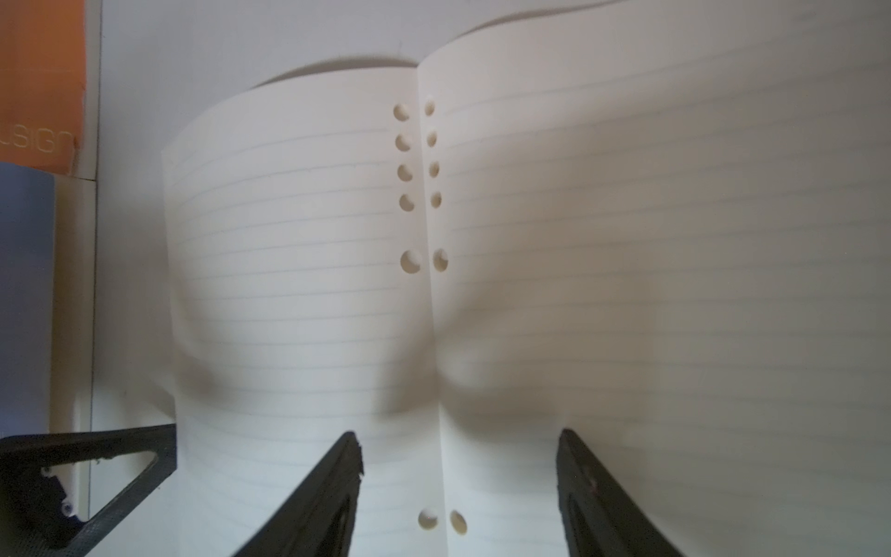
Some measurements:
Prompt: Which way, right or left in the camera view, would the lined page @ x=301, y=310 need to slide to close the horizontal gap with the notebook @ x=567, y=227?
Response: right

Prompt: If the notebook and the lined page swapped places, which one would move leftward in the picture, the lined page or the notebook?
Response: the notebook

